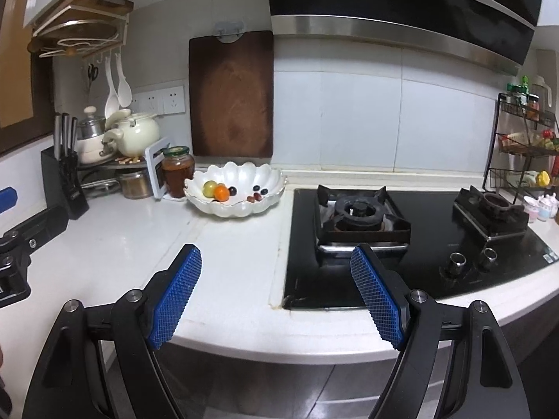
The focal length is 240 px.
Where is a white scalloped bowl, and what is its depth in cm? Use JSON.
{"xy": [245, 176], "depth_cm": 77.4}
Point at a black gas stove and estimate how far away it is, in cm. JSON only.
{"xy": [449, 243], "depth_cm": 44.5}
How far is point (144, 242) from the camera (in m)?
0.49
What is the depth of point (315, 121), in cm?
72.5
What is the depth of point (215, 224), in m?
0.57
